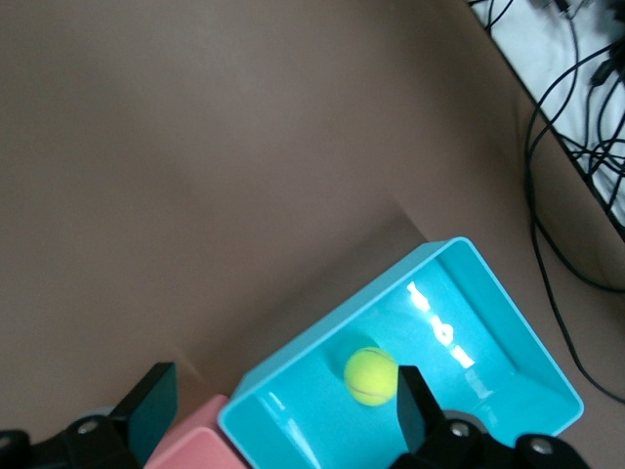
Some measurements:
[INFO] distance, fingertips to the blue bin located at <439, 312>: 37 centimeters
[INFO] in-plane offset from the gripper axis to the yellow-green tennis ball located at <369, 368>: right by 7 centimeters, down by 12 centimeters
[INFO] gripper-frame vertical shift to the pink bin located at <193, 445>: down by 18 centimeters
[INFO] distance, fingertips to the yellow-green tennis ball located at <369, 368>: 29 centimeters
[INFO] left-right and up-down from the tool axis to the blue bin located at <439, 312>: right by 18 centimeters, down by 8 centimeters
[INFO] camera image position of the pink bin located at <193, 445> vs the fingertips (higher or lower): lower
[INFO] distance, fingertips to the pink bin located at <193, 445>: 30 centimeters
